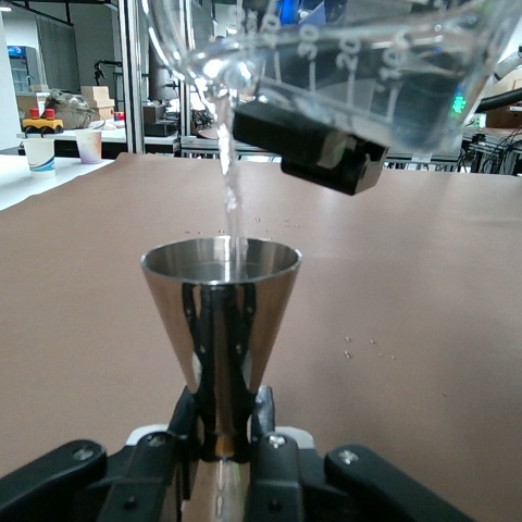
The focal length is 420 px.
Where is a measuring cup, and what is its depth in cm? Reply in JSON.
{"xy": [394, 73], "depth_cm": 13.3}
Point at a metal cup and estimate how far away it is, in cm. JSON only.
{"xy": [220, 314], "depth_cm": 10.6}
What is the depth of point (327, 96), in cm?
14.4
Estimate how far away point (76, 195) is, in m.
0.791
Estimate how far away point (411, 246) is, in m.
0.592
